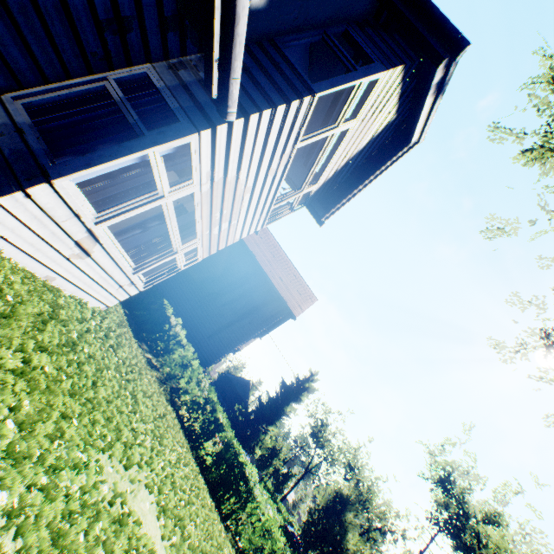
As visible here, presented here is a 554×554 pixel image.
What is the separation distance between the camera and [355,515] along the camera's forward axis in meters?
18.7

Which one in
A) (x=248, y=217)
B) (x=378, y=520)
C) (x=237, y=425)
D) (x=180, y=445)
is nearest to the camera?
(x=248, y=217)

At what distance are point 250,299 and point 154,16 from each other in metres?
13.8

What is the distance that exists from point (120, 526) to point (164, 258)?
4.24 m

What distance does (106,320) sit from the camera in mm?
6055

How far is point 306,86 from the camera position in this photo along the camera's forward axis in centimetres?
402

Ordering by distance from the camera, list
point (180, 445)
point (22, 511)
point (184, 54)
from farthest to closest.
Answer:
point (180, 445) > point (184, 54) > point (22, 511)

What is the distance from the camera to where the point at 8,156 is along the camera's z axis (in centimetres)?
271

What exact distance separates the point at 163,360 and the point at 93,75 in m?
9.50

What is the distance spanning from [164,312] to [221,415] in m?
4.53

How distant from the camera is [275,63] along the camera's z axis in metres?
4.02

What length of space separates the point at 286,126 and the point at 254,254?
1295cm

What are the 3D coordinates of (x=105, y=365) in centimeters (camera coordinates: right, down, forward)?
(-295, 152, 475)

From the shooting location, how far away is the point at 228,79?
8.54 feet

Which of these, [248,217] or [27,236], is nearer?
[27,236]

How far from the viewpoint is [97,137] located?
333 cm

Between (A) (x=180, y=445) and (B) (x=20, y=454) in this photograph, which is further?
(A) (x=180, y=445)

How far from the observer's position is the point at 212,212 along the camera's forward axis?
526cm

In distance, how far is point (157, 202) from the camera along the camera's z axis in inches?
157

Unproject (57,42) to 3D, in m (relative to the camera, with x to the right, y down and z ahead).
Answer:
(-2.21, -2.35, 2.79)

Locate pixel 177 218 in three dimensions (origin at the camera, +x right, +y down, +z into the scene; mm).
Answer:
(-2492, -1469, 6965)

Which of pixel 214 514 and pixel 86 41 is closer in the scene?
pixel 86 41

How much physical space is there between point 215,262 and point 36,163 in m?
13.7
